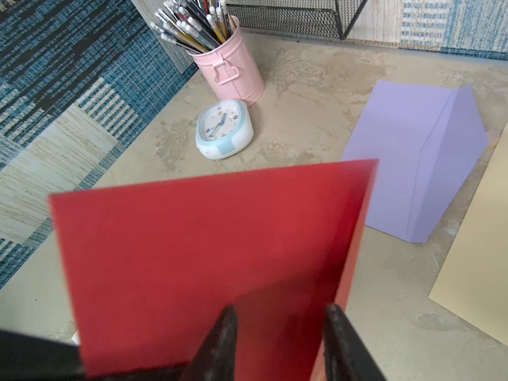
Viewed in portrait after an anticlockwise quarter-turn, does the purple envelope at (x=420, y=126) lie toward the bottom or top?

top

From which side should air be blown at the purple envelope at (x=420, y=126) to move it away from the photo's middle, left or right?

left

